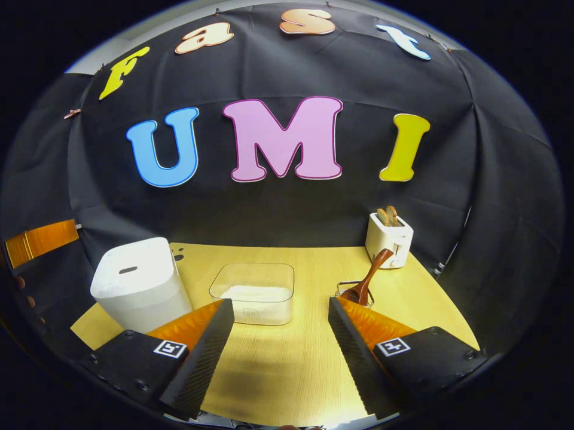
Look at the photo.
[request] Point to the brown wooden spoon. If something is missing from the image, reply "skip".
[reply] (369,277)
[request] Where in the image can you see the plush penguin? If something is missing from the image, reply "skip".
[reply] skip
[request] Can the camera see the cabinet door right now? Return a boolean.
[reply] False
